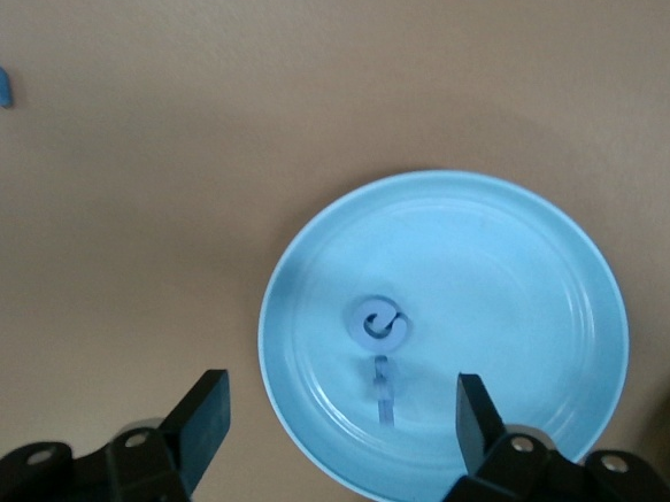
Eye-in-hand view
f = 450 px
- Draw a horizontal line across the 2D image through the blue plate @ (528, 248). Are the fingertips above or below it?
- Below.
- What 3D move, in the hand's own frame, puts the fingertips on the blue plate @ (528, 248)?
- Right by 3.7 inches, up by 1.8 inches, forward by 3.2 inches.
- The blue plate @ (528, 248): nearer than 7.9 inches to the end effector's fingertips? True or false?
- True.
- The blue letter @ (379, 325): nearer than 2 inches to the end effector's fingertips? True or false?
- False.
